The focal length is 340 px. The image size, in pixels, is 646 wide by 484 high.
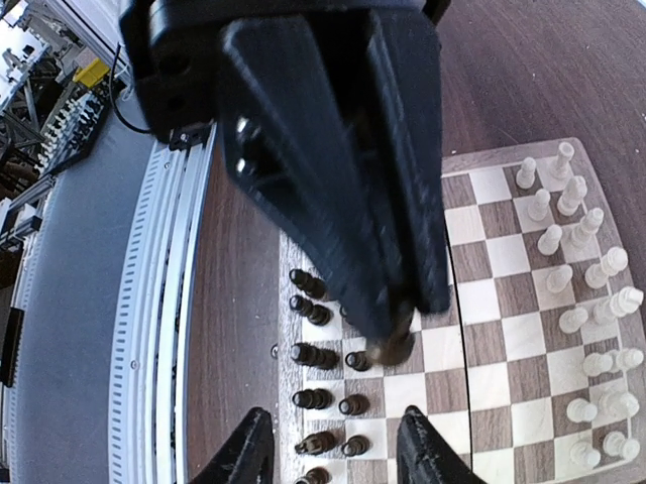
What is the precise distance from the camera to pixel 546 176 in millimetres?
241

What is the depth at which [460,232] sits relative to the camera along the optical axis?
0.820 feet

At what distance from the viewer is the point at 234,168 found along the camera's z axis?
0.346 ft

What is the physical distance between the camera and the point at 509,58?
1.082ft

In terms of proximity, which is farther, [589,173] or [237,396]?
[237,396]

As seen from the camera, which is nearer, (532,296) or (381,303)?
(381,303)

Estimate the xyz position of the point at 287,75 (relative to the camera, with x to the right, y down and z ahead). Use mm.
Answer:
(-9, -34, 66)

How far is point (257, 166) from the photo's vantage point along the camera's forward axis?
102 millimetres

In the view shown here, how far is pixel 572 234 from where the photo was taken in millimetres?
211

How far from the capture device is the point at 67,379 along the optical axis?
1.204ft

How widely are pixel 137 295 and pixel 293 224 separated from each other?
0.361 metres

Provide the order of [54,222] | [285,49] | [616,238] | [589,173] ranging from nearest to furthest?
[285,49] → [616,238] → [589,173] → [54,222]

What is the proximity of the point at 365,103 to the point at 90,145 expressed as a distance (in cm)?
73.5

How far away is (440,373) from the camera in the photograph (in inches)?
8.51

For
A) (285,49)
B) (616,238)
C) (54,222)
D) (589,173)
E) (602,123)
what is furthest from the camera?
(54,222)

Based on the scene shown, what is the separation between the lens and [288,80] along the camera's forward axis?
2.59 inches

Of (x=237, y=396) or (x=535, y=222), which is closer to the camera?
(x=535, y=222)

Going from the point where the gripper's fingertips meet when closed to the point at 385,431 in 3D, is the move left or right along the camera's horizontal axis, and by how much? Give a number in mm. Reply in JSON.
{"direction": "right", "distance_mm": 38}

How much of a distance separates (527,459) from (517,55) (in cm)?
41.1

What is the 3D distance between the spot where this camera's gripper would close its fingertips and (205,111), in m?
0.104

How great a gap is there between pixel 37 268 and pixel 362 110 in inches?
28.48

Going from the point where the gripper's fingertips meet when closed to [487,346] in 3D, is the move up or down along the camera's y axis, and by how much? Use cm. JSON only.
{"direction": "down", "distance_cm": 1.9}

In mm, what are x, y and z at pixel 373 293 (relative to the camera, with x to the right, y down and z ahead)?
(10, 12, 76)

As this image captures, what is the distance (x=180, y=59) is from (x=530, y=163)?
24.3cm

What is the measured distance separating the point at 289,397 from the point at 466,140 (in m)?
0.282

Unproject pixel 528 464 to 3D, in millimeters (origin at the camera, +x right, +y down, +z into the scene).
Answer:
(134, 151, 168)

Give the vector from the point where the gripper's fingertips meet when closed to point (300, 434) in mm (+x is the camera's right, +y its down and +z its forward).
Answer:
(-23, 93, 139)
